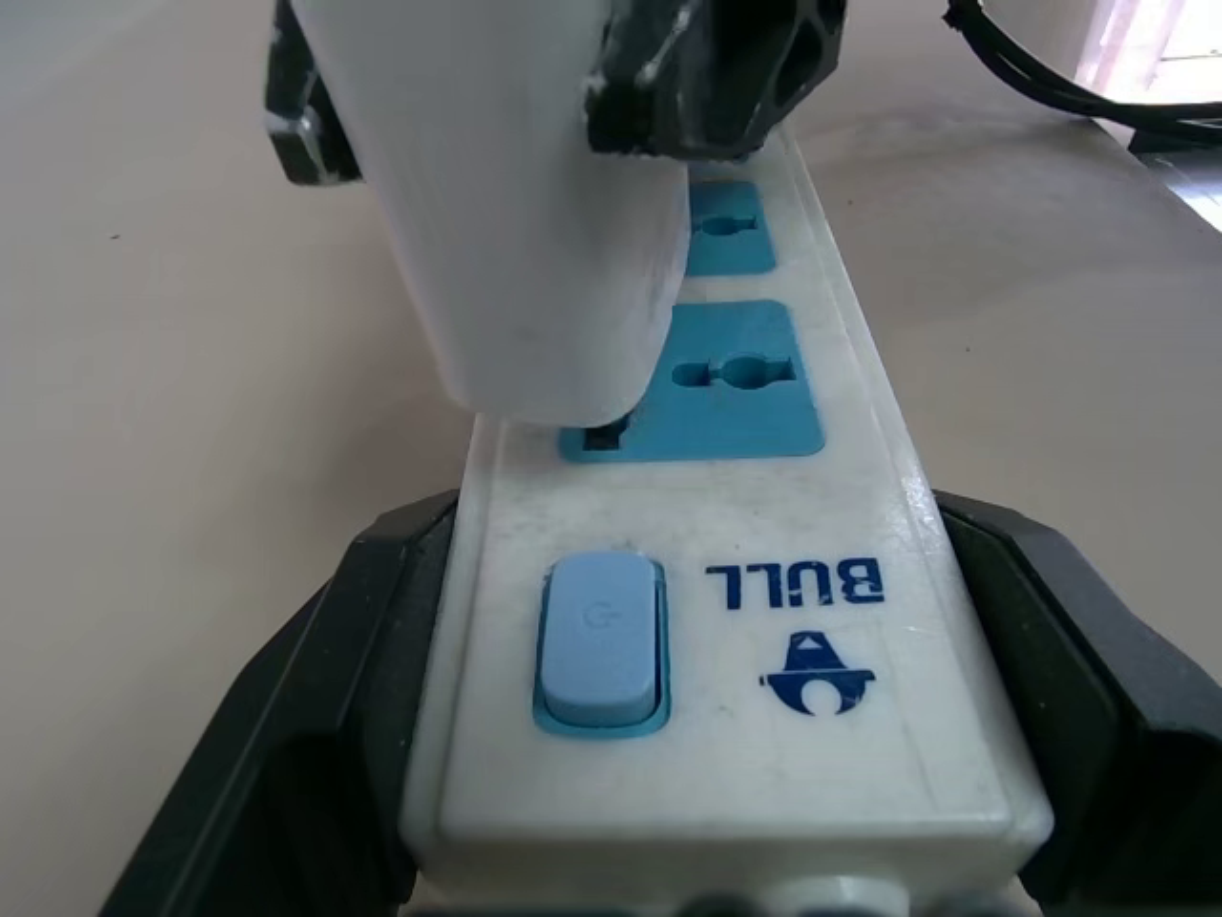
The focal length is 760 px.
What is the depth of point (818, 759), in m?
0.066
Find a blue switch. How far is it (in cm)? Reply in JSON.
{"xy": [600, 679], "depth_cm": 6.9}
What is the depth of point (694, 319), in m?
0.111
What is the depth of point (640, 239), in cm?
7.1
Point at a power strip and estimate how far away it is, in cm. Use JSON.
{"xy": [837, 763], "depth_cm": 6.5}
